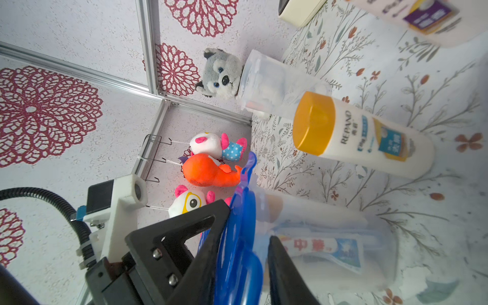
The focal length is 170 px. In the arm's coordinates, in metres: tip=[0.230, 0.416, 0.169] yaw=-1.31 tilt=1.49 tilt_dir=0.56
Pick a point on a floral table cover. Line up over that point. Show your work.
Floral table cover: at (415, 83)
Going straight down, the gripper lands at: (243, 246)
Error right in the picture ≈ 0.072 m
Error up in the picture ≈ 0.128 m
Picture right, in the arm's axes = (cos(yaw), sin(yaw)) = (cos(-1.31), sin(-1.31)) = (0.258, -0.966)
Picture up, in the arm's axes = (-sin(yaw), cos(yaw)) = (0.966, 0.258)
Move = error right * picture right + error up * picture up = 0.072 * (0.258, -0.966) + 0.128 * (0.966, 0.258) = (0.142, -0.037) m
Goal = tip + move = (0.230, 0.416) + (0.142, -0.037) = (0.372, 0.379) m
Distance to move = sqrt(0.142^2 + (-0.037)^2) = 0.147 m
Lined up already (within 0.02 m)? 0.147 >= 0.02, so no
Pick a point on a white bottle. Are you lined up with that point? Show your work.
White bottle: at (338, 131)
Going straight down, the gripper lands at: (243, 246)
Error right in the picture ≈ 0.046 m
Error up in the picture ≈ 0.058 m
Picture right, in the arm's axes = (cos(yaw), sin(yaw)) = (cos(-1.31), sin(-1.31)) = (0.258, -0.966)
Picture up, in the arm's axes = (-sin(yaw), cos(yaw)) = (0.966, 0.258)
Move = error right * picture right + error up * picture up = 0.046 * (0.258, -0.966) + 0.058 * (0.966, 0.258) = (0.068, -0.029) m
Goal = tip + move = (0.230, 0.416) + (0.068, -0.029) = (0.298, 0.387) m
Distance to move = sqrt(0.068^2 + (-0.029)^2) = 0.074 m
Lined up (within 0.02 m)? 0.074 >= 0.02, so no
